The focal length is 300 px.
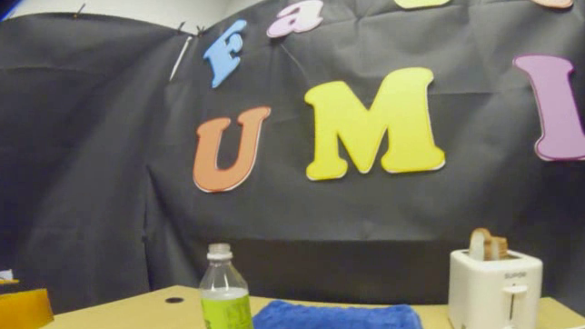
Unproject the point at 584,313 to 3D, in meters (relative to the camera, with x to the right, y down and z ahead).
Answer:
(0.635, 0.333, 0.299)

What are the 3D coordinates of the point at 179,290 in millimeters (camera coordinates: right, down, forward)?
(-390, 426, 806)

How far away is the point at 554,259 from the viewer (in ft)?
1.311

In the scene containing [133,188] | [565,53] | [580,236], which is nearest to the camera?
[580,236]

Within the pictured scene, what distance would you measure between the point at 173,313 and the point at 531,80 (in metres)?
1.063

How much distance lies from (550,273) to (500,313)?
11.74 inches

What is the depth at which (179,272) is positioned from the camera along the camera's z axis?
0.946 m

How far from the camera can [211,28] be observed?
134.4 centimetres

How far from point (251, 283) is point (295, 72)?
2.477 feet

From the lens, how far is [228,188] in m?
0.897

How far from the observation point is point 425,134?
63.1 centimetres

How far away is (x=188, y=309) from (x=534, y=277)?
0.748 metres

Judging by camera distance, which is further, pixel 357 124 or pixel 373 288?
pixel 357 124

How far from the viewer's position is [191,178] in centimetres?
100.6

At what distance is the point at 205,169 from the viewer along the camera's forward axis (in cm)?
98.2

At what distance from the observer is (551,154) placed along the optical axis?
0.425 metres

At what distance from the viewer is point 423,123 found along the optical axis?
64.1 centimetres

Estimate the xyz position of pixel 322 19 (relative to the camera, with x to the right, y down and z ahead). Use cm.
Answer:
(7.3, -62.1, 95.1)

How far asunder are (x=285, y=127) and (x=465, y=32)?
62.3 cm

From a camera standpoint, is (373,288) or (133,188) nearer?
(373,288)

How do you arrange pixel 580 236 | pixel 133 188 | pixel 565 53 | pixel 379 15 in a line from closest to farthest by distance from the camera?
pixel 580 236
pixel 565 53
pixel 379 15
pixel 133 188

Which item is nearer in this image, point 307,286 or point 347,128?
point 307,286

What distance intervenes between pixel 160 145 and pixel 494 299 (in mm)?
1240
